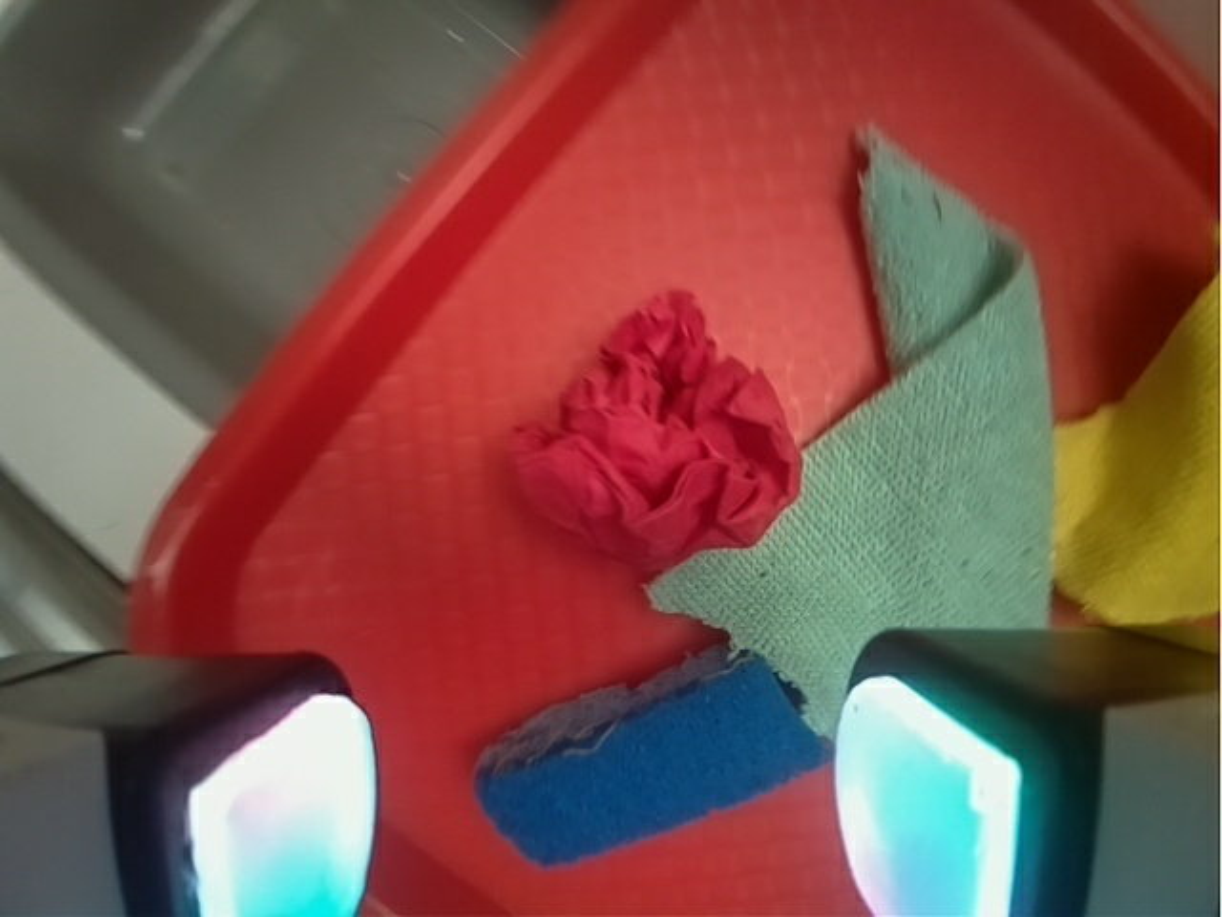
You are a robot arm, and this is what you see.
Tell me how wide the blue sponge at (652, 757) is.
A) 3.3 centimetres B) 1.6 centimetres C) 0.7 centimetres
A)
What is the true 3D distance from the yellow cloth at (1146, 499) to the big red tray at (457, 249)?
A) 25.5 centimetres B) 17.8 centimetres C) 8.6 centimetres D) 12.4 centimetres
B)
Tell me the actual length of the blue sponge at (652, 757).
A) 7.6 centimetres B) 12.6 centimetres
A)
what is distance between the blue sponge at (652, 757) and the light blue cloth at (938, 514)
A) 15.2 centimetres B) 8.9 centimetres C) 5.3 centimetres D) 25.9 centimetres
B)
